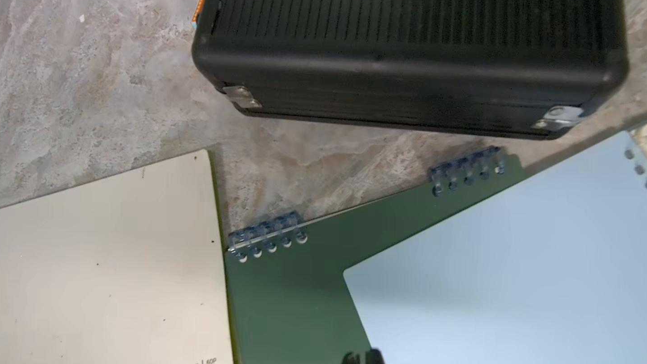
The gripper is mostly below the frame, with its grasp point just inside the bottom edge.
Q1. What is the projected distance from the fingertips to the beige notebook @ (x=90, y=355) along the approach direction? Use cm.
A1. 5.8 cm

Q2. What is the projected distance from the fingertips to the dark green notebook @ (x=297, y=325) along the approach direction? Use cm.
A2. 6.1 cm

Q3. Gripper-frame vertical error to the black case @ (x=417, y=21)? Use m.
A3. Up by 0.089 m

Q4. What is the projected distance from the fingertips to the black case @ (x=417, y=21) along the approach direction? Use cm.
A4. 9.9 cm

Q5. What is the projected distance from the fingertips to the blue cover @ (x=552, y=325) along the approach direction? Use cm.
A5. 5.1 cm

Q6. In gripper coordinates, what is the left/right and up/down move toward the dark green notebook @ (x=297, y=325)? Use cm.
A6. Left by 3.8 cm and down by 5.8 cm

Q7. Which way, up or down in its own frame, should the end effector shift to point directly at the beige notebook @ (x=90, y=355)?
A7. Down

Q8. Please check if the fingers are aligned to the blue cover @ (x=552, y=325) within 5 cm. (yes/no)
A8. No

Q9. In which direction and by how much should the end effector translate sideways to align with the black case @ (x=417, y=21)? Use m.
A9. Right by 0.026 m

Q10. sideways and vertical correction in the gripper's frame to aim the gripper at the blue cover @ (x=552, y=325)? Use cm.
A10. Right by 10.1 cm and down by 4.6 cm

